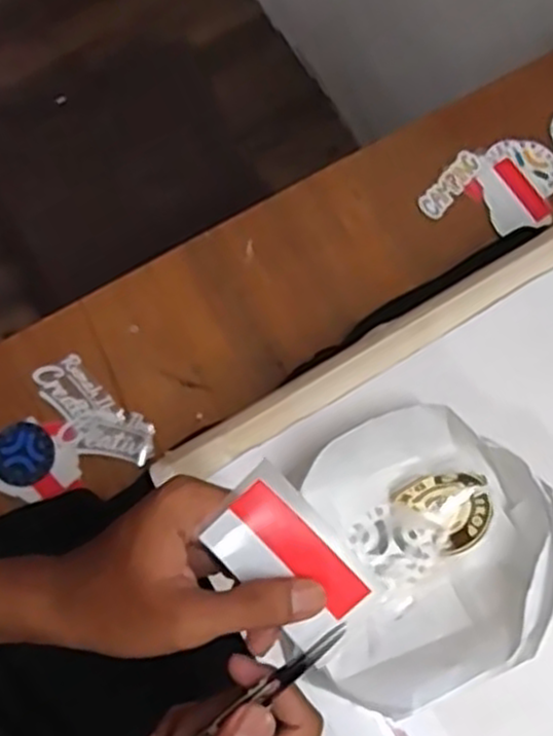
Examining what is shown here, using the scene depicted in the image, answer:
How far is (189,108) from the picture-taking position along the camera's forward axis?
1.08m

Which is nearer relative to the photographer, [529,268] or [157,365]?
[529,268]

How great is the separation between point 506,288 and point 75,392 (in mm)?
374

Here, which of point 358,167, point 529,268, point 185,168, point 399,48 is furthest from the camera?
point 399,48

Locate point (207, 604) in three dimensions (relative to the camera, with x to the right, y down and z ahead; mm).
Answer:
(-30, 102, 332)

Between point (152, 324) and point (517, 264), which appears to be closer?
point (517, 264)

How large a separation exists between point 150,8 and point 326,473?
5.196ft

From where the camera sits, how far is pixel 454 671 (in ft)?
1.55

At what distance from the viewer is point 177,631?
331mm

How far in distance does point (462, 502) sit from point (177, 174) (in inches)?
28.65

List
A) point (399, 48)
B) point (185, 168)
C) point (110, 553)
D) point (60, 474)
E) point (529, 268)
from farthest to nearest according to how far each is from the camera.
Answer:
point (399, 48) > point (185, 168) > point (60, 474) > point (529, 268) > point (110, 553)

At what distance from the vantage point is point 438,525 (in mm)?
535

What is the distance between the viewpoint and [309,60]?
1801 mm

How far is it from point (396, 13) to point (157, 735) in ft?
5.48

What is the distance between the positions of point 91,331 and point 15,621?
41.5 cm

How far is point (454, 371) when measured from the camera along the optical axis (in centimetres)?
57.3

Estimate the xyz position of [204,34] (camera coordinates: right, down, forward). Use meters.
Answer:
(-0.165, -0.737, 1.837)

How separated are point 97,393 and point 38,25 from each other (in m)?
1.32

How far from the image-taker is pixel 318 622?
1.145 feet

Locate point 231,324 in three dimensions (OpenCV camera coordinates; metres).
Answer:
(-0.043, -0.040, 0.750)

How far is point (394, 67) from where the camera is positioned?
70.73 inches

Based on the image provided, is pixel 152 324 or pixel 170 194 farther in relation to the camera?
pixel 170 194

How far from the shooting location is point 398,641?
511mm
